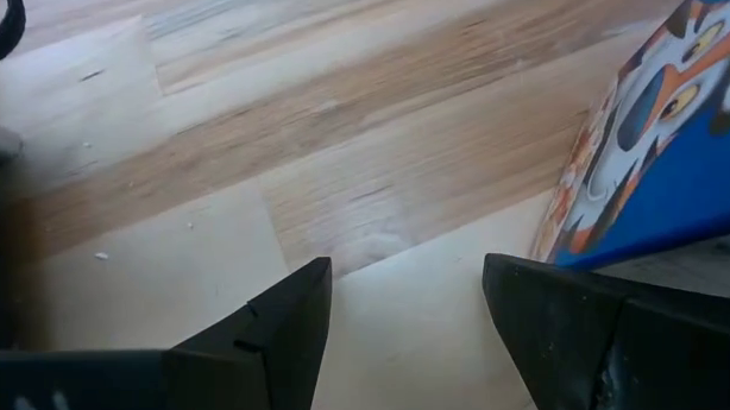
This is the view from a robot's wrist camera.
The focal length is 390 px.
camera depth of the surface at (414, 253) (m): 0.125
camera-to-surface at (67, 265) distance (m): 0.130
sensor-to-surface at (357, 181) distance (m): 0.132
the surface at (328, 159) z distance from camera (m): 0.134
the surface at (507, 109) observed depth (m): 0.136
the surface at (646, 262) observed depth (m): 0.064
